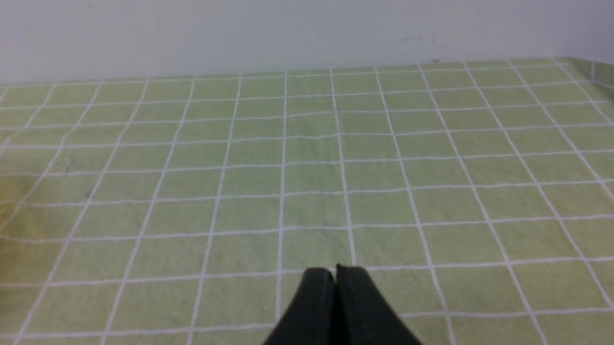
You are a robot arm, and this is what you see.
Looking through the camera, point [558, 9] is about 55.9 centimeters away.
Out of point [222, 174] and point [265, 287], closest to the camera is point [265, 287].
Along the camera's viewing axis, point [440, 289] is 31.9 centimeters out.
Measured from the camera, point [108, 40] is 55.5 centimeters away.
